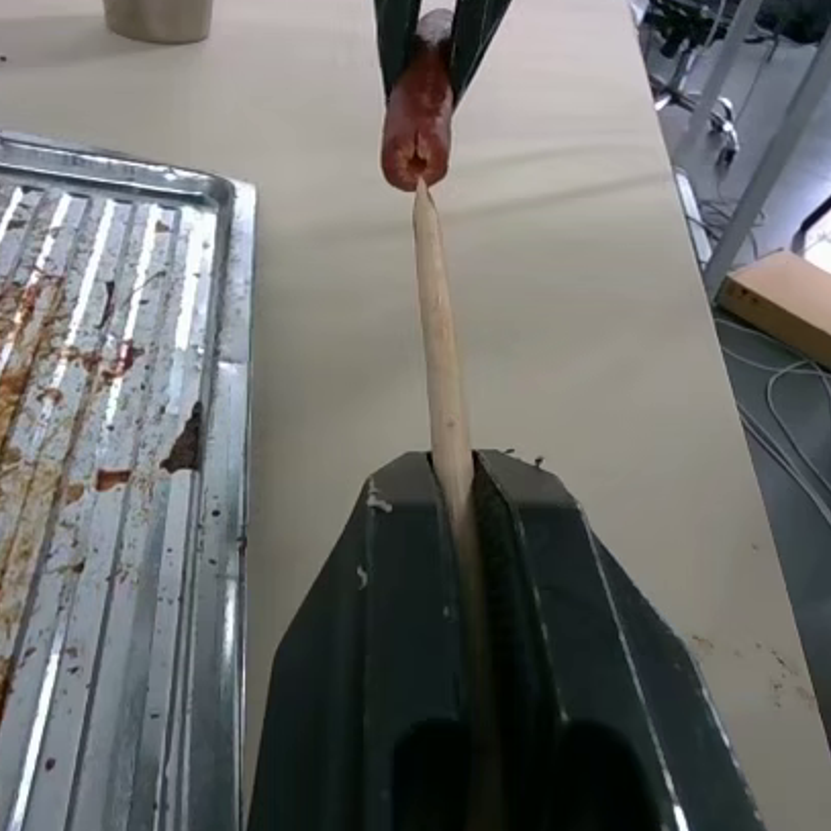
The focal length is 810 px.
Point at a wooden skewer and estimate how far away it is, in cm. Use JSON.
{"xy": [450, 437], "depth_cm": 10.0}
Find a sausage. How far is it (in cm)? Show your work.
Pixel: (419, 111)
Edge pixels: (390, 96), (453, 102)
Span in the image = √((453 − 390)² + (102 − 96)²) = 63 px
Physical span ≈ 1.4 cm
Distance = focal length × physical span ÷ span in the image = 810 × 1.4 ÷ 63 = 18.0 cm
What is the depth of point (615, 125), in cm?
38.7
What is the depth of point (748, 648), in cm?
16.7
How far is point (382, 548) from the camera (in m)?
0.07
